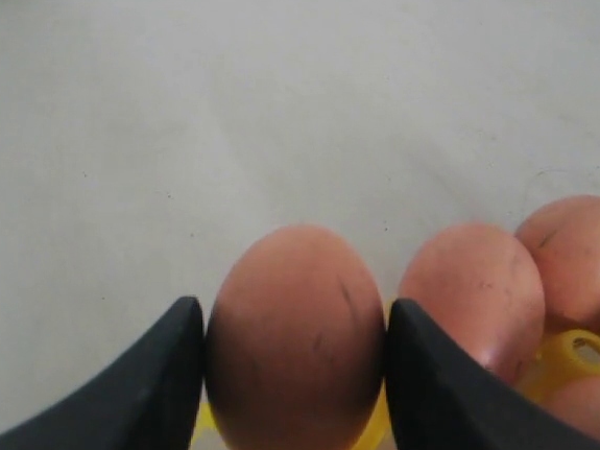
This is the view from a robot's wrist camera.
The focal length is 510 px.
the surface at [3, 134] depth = 311 millimetres
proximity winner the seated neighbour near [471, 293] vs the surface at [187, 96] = the seated neighbour near [471, 293]
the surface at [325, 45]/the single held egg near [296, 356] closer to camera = the single held egg near [296, 356]
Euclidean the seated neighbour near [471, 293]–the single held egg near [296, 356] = 66 millimetres
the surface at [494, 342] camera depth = 141 millimetres
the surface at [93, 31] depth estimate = 401 millimetres
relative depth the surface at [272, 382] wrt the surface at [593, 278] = -57 millimetres
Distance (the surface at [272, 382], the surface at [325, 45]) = 331 millimetres
